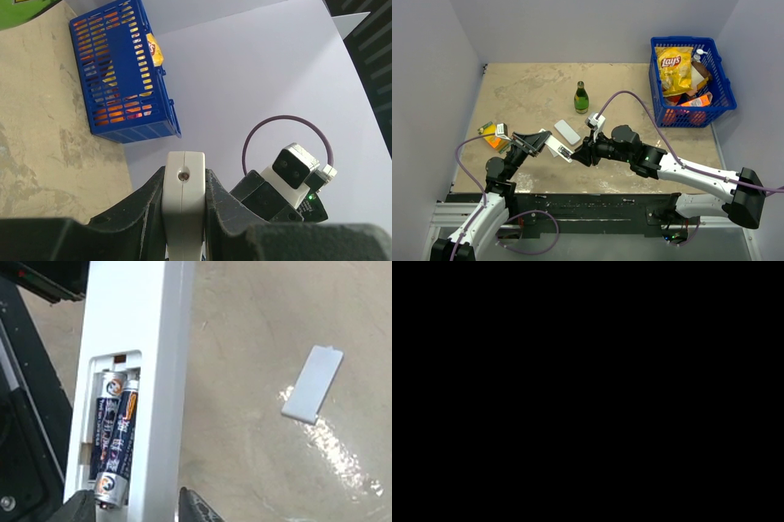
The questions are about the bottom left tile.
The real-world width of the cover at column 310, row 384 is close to 2cm.
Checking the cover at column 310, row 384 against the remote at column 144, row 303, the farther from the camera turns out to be the cover.
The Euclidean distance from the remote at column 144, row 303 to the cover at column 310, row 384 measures 24cm.
